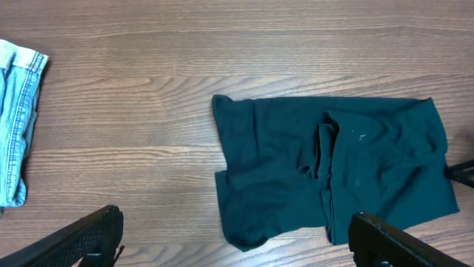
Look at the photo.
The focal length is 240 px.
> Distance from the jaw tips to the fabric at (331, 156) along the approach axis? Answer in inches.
11.3 in forward.
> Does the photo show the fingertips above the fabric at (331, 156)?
No.
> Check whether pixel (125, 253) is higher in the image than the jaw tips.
No.
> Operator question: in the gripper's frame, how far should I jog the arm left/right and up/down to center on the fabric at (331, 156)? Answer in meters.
You'd move 0.163 m right and 0.147 m down.
